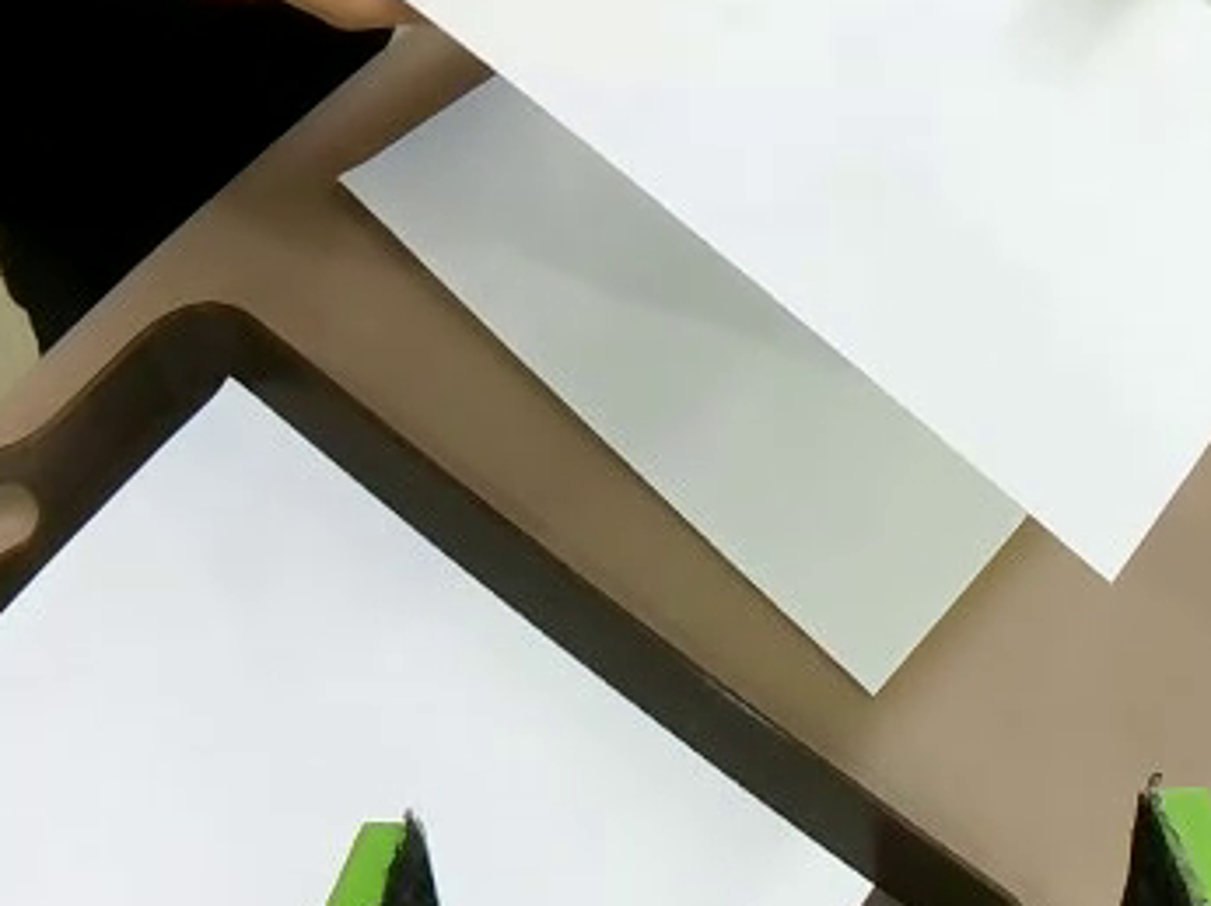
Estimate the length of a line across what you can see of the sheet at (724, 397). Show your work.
True size ≈ 28.9 cm
Edge pixels: (425, 123), (948, 603)
Size in pixels = √((948 - 425)² + (603 - 123)²) = 710 px
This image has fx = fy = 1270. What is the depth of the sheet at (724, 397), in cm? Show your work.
Depth = focal length × true size / size in pixels = 1270 × 28.9 / 710 = 51.7 cm
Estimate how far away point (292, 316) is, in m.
0.464
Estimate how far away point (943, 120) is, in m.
0.356
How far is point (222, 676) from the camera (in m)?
0.402
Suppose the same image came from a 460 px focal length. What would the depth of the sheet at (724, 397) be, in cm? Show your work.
Depth = focal length × true size / size in pixels = 460 × 28.9 / 710 = 18.7 cm
